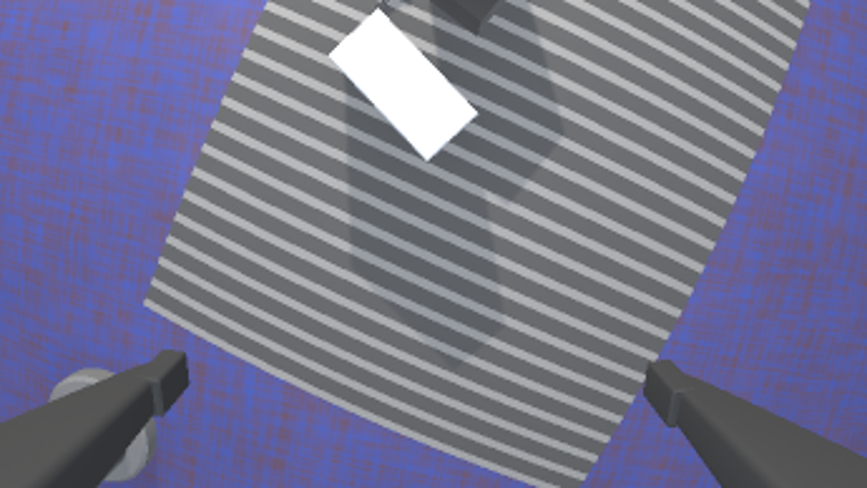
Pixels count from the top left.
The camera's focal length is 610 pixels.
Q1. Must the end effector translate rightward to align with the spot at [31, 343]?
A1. Nope

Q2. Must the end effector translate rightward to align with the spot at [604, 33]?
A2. Yep

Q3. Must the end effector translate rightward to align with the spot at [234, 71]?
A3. Nope

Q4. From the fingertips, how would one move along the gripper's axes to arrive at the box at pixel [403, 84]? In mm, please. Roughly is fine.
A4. Left 9 mm; up 70 mm; forward 205 mm

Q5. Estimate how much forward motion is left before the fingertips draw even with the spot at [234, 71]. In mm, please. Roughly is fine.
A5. 267 mm

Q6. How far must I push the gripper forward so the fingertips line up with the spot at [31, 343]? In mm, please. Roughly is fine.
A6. 267 mm

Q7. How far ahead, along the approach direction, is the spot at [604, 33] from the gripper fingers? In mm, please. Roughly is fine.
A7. 260 mm

